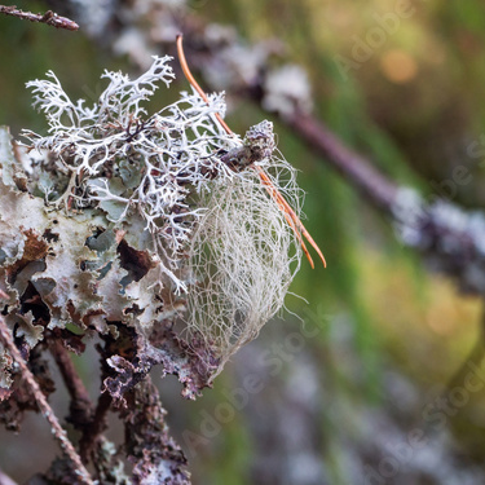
* **the spot at pixel (x=120, y=87) camera distance:** 15.9 centimetres
* **the gray-white lichen near (x=127, y=220) camera distance:** 15.4 centimetres
* **the spot at pixel (x=176, y=189) camera distance:** 15.2 centimetres
* **the spot at pixel (x=93, y=189) camera distance:** 15.2 centimetres
* **the orange pine needle camera distance:** 15.8 centimetres
